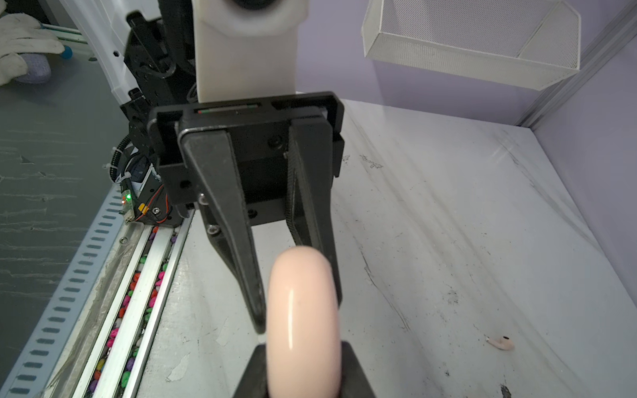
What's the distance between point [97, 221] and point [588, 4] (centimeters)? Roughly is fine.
90
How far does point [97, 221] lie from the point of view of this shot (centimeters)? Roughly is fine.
36
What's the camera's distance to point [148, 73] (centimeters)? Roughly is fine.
22
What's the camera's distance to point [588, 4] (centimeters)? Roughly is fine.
54
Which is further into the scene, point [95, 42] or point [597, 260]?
point [597, 260]
